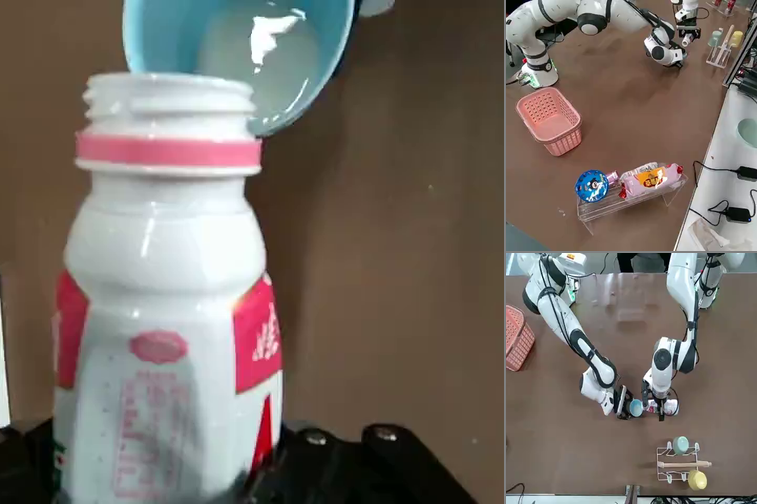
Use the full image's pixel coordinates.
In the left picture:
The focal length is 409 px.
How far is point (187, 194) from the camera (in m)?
0.077
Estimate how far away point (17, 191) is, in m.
0.258
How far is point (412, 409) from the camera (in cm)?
23.0
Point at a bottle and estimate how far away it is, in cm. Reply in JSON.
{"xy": [168, 314], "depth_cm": 7.6}
